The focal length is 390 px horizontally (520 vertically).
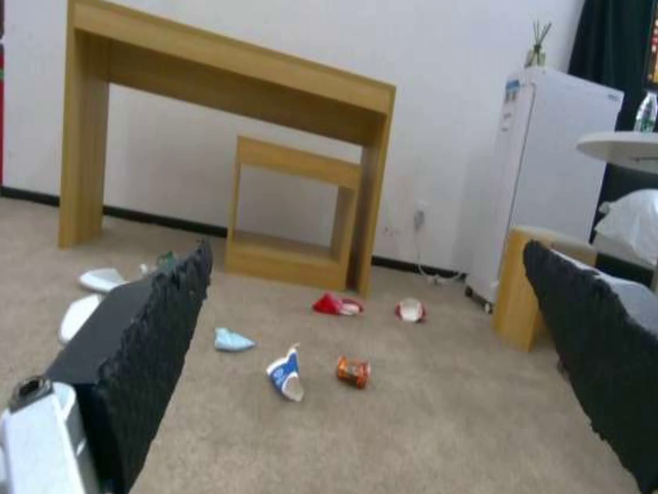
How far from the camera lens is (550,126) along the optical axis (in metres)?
1.929

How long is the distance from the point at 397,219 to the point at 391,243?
124 mm

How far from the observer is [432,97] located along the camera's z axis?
2.422 m

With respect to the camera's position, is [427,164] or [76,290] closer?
[76,290]

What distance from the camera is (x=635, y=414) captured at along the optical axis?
8.1cm

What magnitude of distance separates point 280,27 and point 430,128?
3.411 ft

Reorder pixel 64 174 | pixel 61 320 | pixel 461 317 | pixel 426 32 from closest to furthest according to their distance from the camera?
pixel 61 320
pixel 64 174
pixel 461 317
pixel 426 32

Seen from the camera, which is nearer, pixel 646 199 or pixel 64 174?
pixel 64 174

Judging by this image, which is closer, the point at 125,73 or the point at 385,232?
the point at 125,73

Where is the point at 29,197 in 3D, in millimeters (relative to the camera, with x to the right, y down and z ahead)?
(-1605, -197, 2056)

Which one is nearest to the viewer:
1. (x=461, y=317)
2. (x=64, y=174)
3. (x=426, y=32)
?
(x=64, y=174)

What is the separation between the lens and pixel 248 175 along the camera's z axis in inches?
88.88

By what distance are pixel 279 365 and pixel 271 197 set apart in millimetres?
1364

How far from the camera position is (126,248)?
1748mm

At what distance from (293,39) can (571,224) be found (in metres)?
1.758

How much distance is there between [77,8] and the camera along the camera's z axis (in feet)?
4.832

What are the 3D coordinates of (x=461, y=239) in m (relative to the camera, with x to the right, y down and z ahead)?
(0.914, -0.042, 2.583)

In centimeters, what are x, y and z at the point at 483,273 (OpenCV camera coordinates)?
(89.0, 11.2, 215.7)

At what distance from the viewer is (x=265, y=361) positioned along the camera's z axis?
3.654 feet

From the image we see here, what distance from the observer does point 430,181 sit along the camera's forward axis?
249.4 centimetres

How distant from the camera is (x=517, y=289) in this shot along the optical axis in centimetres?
172.3

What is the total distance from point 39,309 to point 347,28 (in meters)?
1.872

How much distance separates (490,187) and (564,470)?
1.444m
